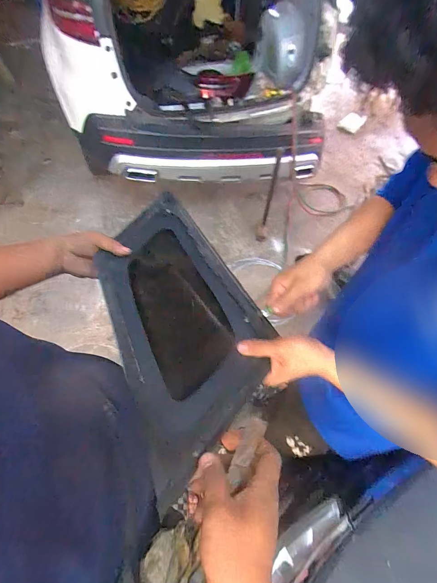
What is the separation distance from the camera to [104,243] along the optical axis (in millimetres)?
521

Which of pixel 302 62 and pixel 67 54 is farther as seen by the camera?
pixel 302 62

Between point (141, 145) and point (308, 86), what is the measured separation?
1036 mm

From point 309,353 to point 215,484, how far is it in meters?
0.21

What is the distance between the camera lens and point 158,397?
0.40m

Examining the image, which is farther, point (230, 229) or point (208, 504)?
point (230, 229)

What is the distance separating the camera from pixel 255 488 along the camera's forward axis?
0.31 m

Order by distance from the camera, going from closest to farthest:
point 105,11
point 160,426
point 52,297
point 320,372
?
point 160,426 → point 320,372 → point 52,297 → point 105,11

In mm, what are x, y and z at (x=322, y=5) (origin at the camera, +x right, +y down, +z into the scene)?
(555, -1534, 1562)

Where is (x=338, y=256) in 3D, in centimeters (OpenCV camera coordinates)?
(20.8, -6.1, 50.8)

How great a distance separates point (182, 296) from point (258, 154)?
152.9cm

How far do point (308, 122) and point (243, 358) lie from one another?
5.955 feet

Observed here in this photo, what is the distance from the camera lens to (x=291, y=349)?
1.404 feet

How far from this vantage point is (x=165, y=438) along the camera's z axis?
1.171ft

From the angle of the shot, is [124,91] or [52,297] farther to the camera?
[124,91]

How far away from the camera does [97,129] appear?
1.55 m

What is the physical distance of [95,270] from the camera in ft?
1.76

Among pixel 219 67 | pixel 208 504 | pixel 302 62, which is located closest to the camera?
pixel 208 504

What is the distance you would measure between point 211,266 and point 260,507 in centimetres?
38.8

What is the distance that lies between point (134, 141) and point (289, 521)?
1.70m

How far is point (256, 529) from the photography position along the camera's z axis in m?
0.27

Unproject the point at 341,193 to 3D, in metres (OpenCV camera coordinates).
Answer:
(0.958, -0.767, 2.281)

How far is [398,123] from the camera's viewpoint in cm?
229.4
